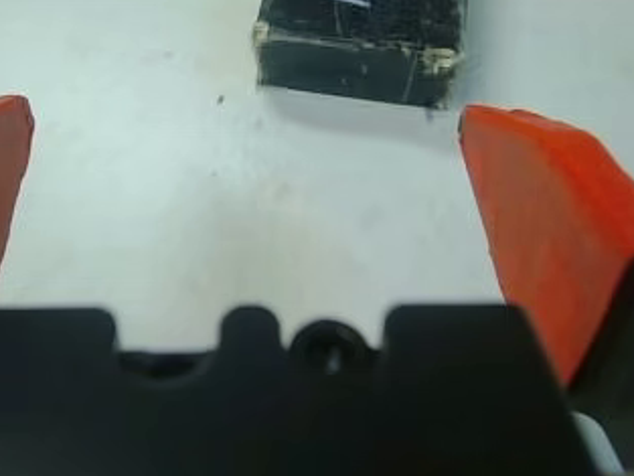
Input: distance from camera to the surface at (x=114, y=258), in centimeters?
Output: about 15.7 cm
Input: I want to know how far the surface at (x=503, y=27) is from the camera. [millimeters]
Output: about 198 mm
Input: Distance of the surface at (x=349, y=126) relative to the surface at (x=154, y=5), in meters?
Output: about 0.075 m
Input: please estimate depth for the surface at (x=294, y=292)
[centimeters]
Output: about 15.9 cm
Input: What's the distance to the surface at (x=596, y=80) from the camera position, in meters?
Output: about 0.196 m
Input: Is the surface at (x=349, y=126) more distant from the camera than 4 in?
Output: yes
